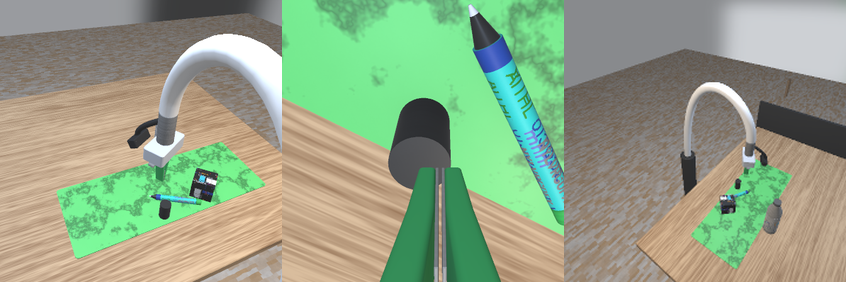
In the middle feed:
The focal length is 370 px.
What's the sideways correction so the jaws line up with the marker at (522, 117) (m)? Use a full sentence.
The lateral offset of the marker at (522, 117) from the gripper fingertips is 0.045 meters right.

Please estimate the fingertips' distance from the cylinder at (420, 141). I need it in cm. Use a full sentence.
The cylinder at (420, 141) is located 7.1 centimeters from the end effector's fingertips.

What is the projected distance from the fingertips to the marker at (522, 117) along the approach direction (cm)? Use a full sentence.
Only counting the approach direction, the marker at (522, 117) is forward of the fingertip plane by 9.9 centimeters.

